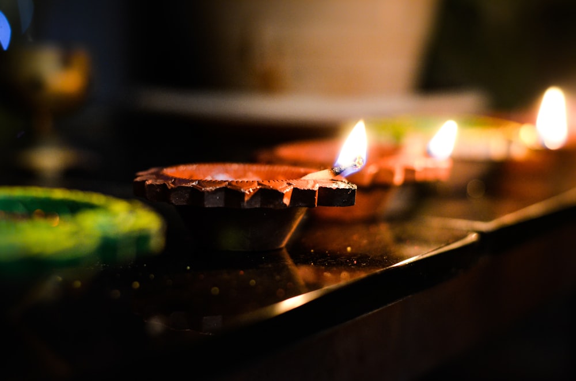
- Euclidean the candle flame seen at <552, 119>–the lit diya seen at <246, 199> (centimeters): 25.9
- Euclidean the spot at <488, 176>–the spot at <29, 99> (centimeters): 29.4
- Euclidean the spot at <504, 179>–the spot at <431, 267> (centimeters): 18.0
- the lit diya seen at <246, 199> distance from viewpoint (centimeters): 29.1
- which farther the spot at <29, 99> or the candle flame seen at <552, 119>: spot at <29, 99>
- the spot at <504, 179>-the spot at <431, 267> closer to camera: spot at <431, 267>
